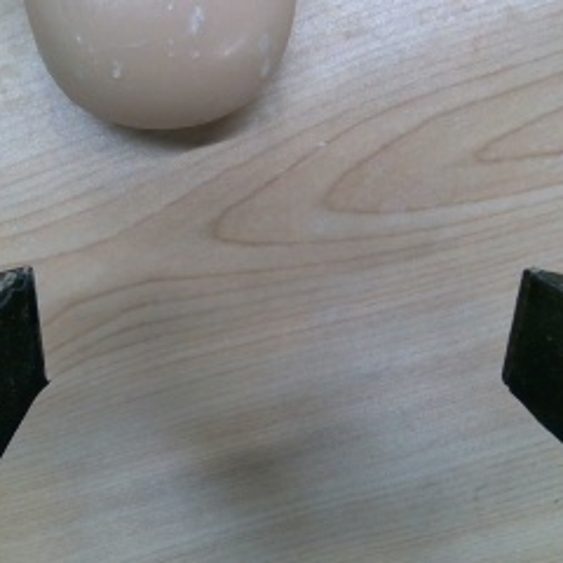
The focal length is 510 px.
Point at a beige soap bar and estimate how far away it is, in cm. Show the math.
Pixel: (160, 64)
Edges: (48, 64), (277, 64)
Size in the image = 277 − 48 = 229 px
Physical size ≈ 4.7 cm
Distance from the camera = focal length × physical size / size in the image = 510 × 4.7 / 229 = 10.5 cm
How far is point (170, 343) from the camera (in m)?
0.131
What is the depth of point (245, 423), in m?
0.135
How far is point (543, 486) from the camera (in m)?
0.139
